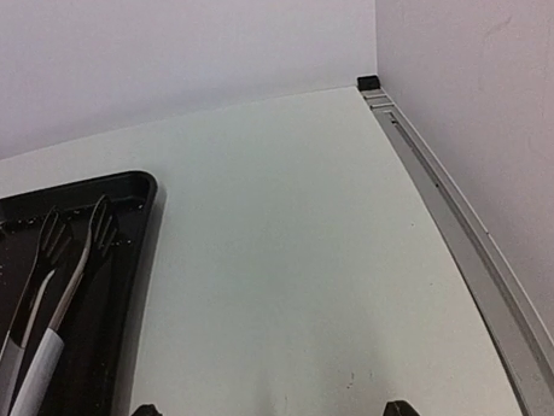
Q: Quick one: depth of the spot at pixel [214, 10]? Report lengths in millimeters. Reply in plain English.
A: Judging by eye, the spot at pixel [214, 10] is 490 millimetres from the camera.
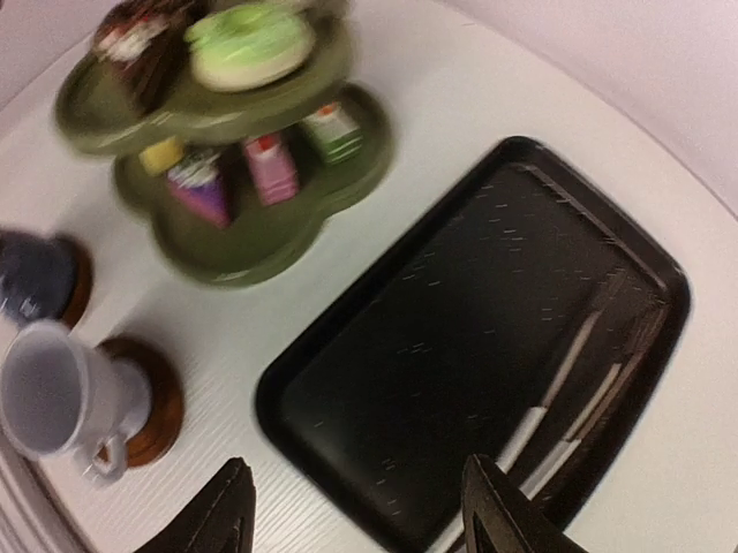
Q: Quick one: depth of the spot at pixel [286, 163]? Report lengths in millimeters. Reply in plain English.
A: Judging by eye, the spot at pixel [286, 163] is 311 millimetres from the camera.
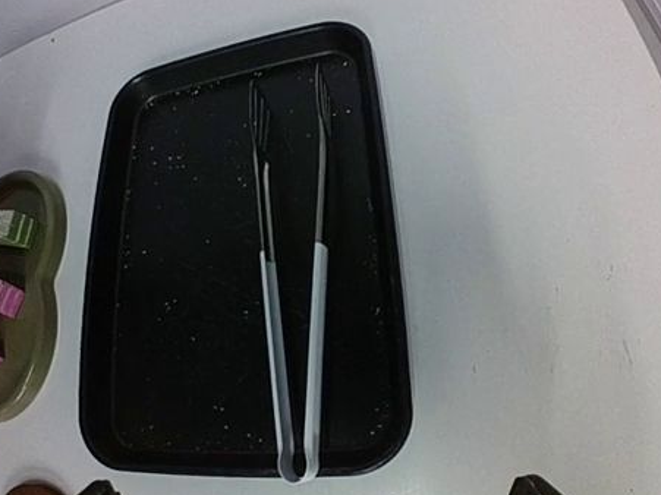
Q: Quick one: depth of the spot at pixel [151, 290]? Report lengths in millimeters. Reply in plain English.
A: Judging by eye, the spot at pixel [151, 290] is 374 millimetres from the camera.
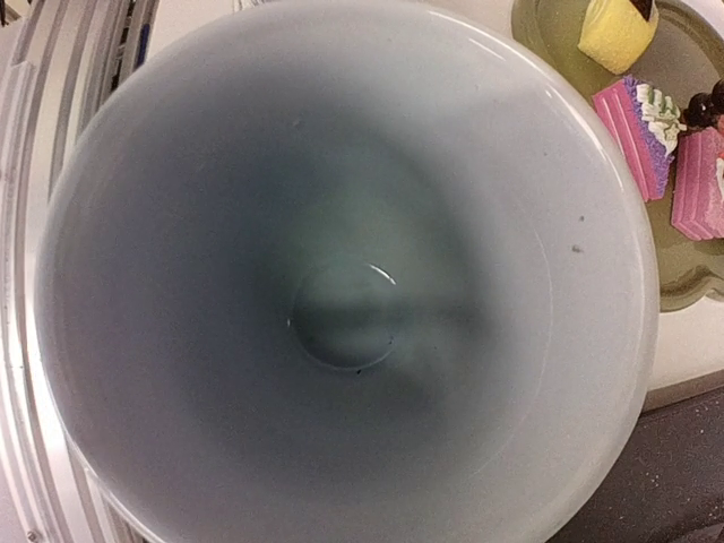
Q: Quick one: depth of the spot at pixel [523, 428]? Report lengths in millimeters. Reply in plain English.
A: Judging by eye, the spot at pixel [523, 428] is 53 millimetres from the camera.
